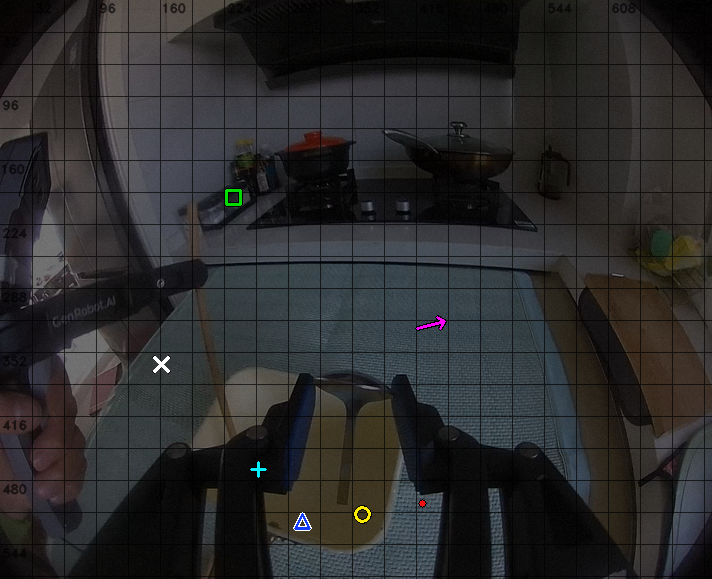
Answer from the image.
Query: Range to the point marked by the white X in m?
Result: roughly 0.413 meters
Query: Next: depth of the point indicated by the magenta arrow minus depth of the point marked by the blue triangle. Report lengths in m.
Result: roughly 0.203 meters
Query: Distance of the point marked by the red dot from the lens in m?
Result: roughly 0.221 meters
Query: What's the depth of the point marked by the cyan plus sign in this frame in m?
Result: roughly 0.064 meters
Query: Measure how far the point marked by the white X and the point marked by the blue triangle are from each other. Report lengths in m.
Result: roughly 0.379 meters
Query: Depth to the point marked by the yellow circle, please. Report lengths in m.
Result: roughly 0.217 meters
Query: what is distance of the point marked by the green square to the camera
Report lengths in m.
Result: roughly 0.802 meters
